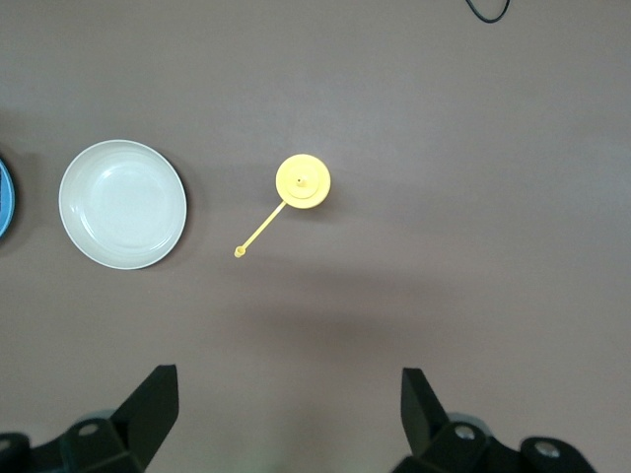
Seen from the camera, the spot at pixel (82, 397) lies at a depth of 648 millimetres.
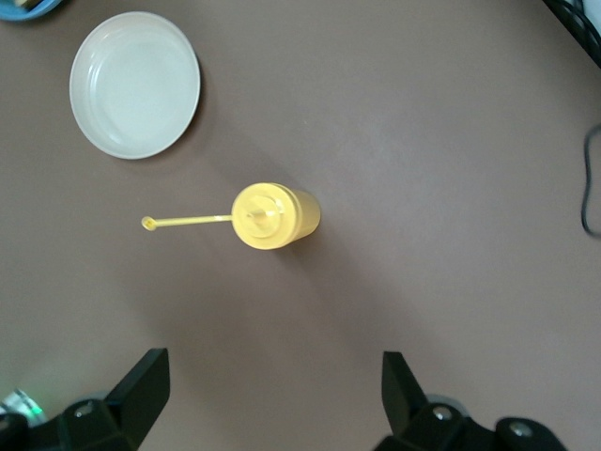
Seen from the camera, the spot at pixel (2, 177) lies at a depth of 570 millimetres.
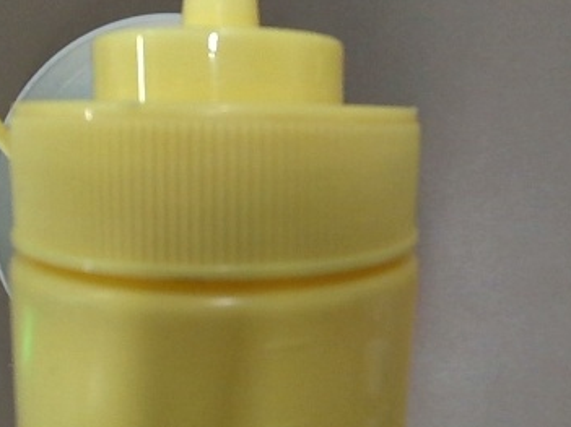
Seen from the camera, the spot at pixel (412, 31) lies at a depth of 342 millimetres.
